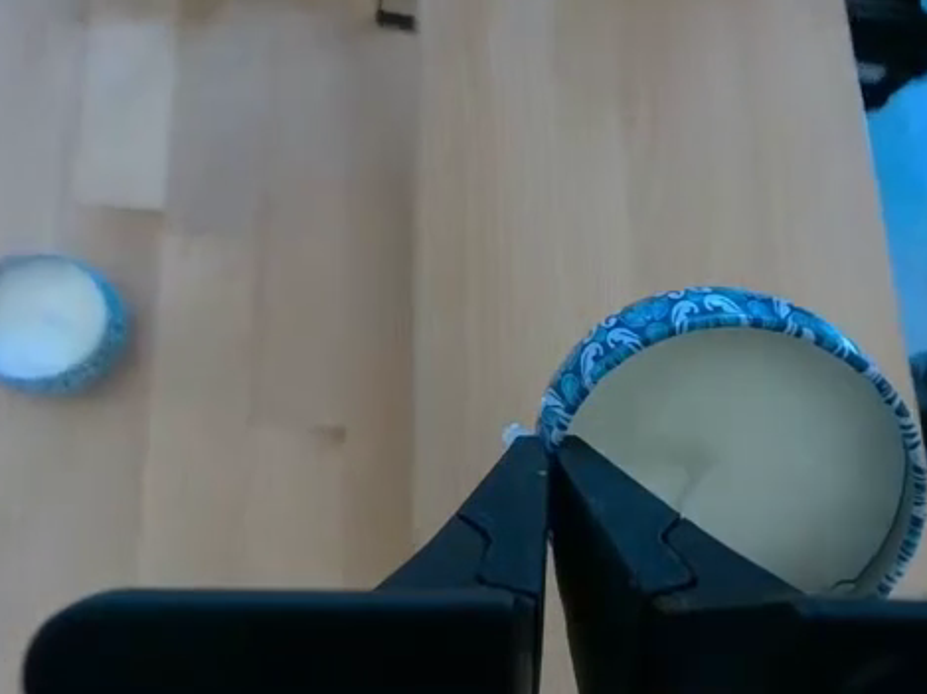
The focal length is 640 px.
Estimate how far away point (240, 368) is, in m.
0.324
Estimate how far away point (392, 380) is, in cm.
34.4
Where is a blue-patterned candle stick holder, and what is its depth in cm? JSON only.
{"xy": [736, 435], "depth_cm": 10.9}
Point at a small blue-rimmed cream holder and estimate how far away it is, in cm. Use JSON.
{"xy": [36, 319], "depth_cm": 27.8}
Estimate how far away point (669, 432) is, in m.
0.111
